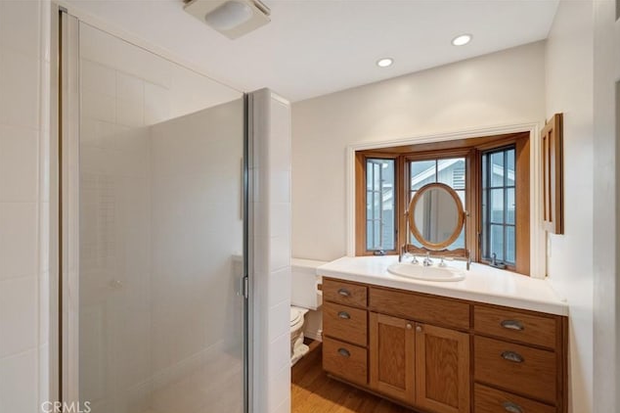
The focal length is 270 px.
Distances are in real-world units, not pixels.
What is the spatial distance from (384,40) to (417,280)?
1.54m

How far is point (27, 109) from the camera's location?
52 cm

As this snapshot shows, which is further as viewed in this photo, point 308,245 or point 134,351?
point 308,245

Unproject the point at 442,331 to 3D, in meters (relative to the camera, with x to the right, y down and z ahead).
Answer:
(0.78, 0.74, 1.62)

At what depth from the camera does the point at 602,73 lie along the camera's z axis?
77 centimetres

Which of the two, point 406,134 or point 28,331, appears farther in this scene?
point 406,134

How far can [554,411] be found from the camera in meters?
1.33

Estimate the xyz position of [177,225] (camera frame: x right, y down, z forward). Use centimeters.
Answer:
(-52, 8, 107)

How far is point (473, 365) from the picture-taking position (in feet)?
5.02

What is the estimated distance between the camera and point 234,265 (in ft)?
4.04

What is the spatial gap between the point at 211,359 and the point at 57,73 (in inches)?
45.0

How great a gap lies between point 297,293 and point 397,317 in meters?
0.98

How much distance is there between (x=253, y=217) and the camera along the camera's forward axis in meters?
1.23

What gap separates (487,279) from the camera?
176 cm

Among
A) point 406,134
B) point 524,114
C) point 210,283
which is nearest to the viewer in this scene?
point 210,283

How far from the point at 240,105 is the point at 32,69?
771 millimetres

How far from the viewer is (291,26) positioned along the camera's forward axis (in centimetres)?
164

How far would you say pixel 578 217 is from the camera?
106 centimetres

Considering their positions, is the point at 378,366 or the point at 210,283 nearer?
the point at 210,283

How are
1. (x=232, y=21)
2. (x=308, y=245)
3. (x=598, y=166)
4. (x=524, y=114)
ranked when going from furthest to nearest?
(x=308, y=245) > (x=524, y=114) > (x=232, y=21) > (x=598, y=166)

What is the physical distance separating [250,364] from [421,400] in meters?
1.15

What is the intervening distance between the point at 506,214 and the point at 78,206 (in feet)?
7.99

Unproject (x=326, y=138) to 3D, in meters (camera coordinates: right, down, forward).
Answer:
(0.15, -0.65, 2.62)
